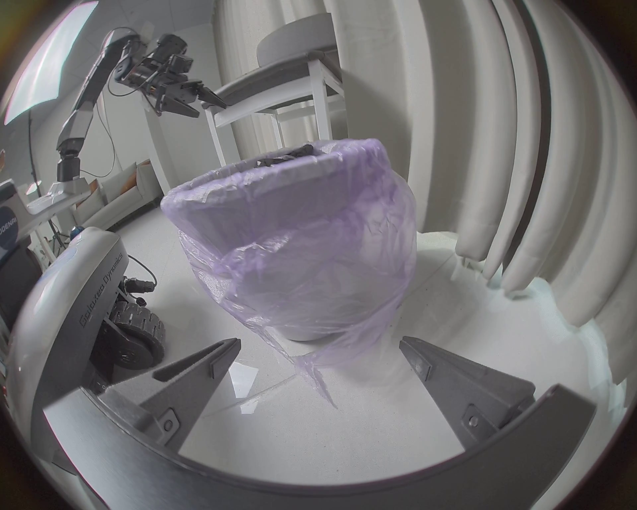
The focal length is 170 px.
Along the viewing direction, how far away is pixel 190,342? No need to be exact.
Answer:
26 centimeters
Measure the straight-line distance from pixel 266,389 to pixel 190,342. No need to be exact.
Answer:
19 centimeters
distance pixel 379,124 and pixel 435,161
No need to be exact.
Answer:
19 centimeters
